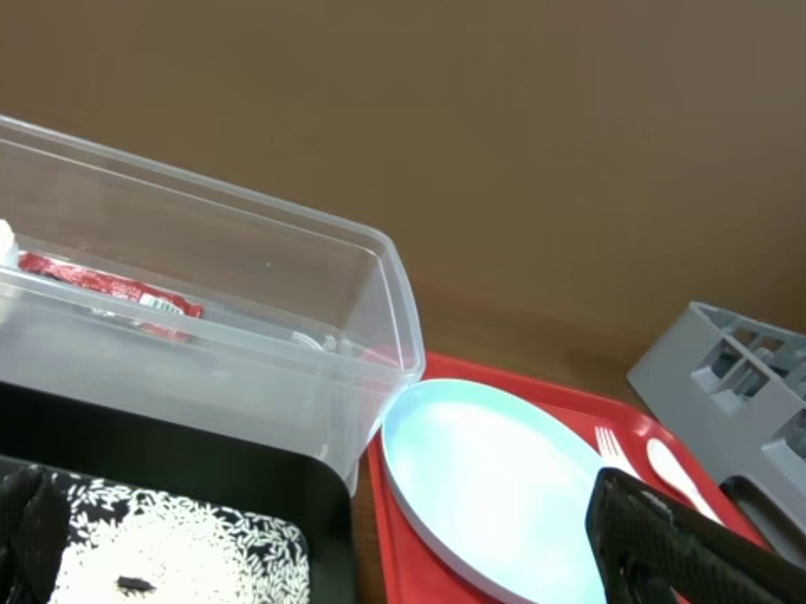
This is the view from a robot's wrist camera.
Query: how far ahead of the gripper tips is the fork at x=608, y=447 along its axis
Result: roughly 10.7 in
Query: Which side of the fingers is the plate at x=492, y=468 on, and how far over?
Result: right 4.5 in
Query: Along the approach vector, what's the offset from the TCP to the plate at x=492, y=468?
Result: roughly 8.6 in
Query: Determine if the fork at x=608, y=447 is positioned left of the end effector. True or false?
Result: false
